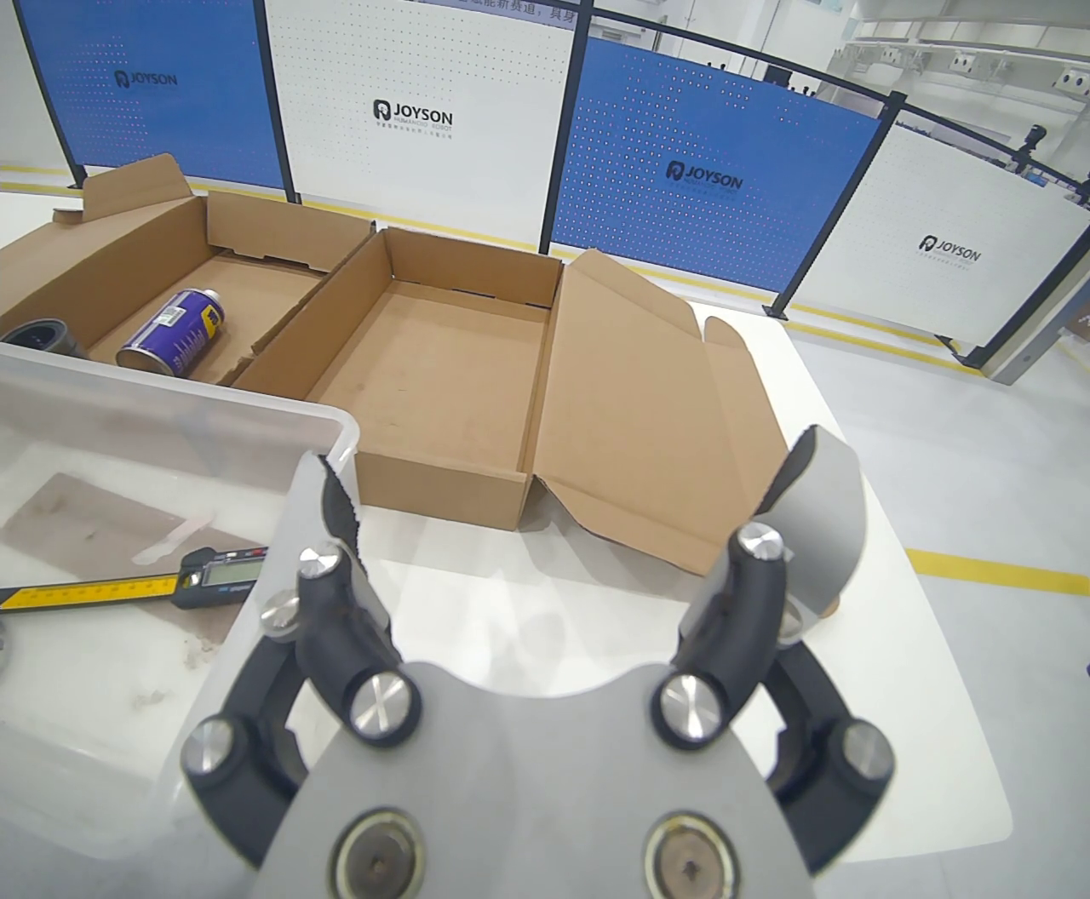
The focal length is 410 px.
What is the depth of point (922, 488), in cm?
154.3
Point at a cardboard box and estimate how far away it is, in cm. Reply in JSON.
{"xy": [479, 369], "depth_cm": 41.8}
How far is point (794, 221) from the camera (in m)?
2.12
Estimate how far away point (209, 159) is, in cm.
223.7
